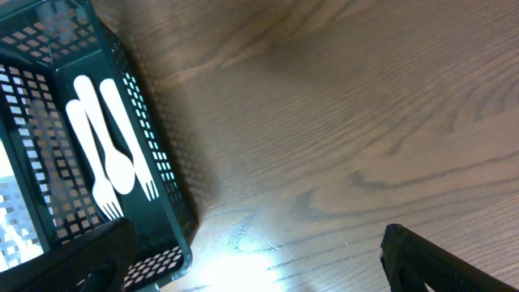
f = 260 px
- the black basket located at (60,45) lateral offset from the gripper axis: 23.0 cm left
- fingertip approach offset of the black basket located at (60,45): 24.9 cm
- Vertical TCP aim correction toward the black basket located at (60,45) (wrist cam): Up
